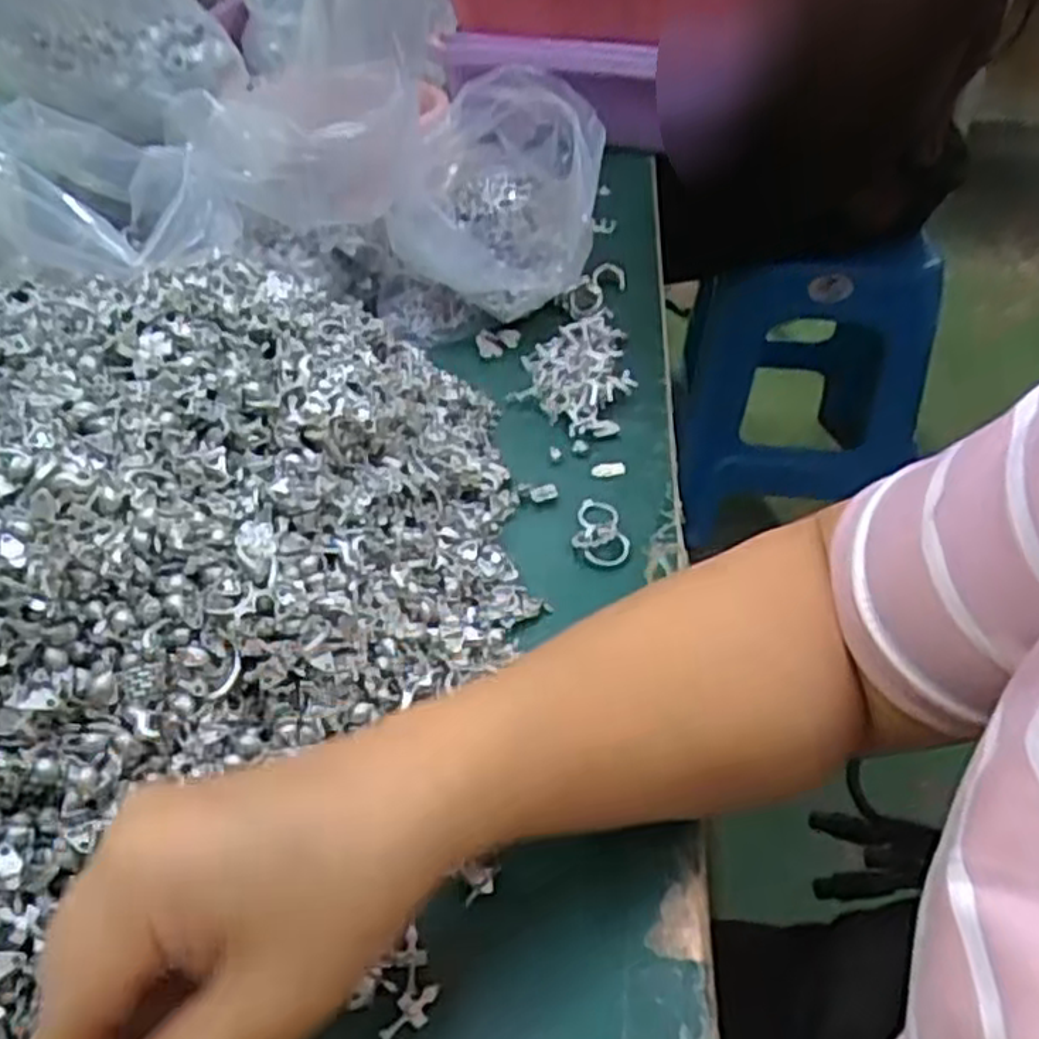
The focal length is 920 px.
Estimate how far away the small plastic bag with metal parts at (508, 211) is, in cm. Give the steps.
Opposite edges: (562, 79), (460, 298)
Real size ≈ 15.4 cm
Size in pixels = √((562 − 460)² + (298 − 79)²) = 242 px
Depth = focal length × real size / size in pixels = 920 × 15.4 / 242 = 58.5 cm
